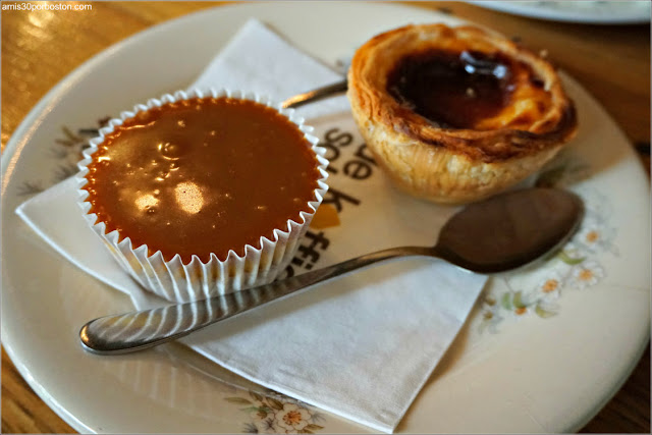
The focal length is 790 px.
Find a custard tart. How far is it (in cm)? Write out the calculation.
Pixel: (457, 109)
Endpoints: (349, 87), (572, 136)
Apparent size = √((572 - 349)² + (136 - 87)²) = 228 px
Physical size ≈ 7.4 cm
Depth = focal length × physical size / apparent size = 790 × 7.4 / 228 = 25.6 cm
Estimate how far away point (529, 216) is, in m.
0.257
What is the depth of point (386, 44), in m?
0.271
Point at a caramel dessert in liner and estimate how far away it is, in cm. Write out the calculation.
Pixel: (203, 192)
Endpoints: (83, 206), (325, 175)
Apparent size = √((325 - 83)² + (206 - 175)²) = 244 px
Physical size ≈ 7.1 cm
Depth = focal length × physical size / apparent size = 790 × 7.1 / 244 = 23.0 cm
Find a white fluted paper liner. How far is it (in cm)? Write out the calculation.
Pixel: (216, 268)
Endpoints: (102, 239), (316, 209)
Apparent size = √((316 - 102)² + (239 - 209)²) = 216 px
Physical size ≈ 6.1 cm
Depth = focal length × physical size / apparent size = 790 × 6.1 / 216 = 22.3 cm
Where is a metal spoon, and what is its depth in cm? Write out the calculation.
Pixel: (458, 246)
Endpoints: (84, 343), (581, 209)
Apparent size = √((581 - 84)² + (343 - 209)²) = 515 px
Physical size ≈ 16.2 cm
Depth = focal length × physical size / apparent size = 790 × 16.2 / 515 = 24.9 cm
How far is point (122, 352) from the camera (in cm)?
21.2
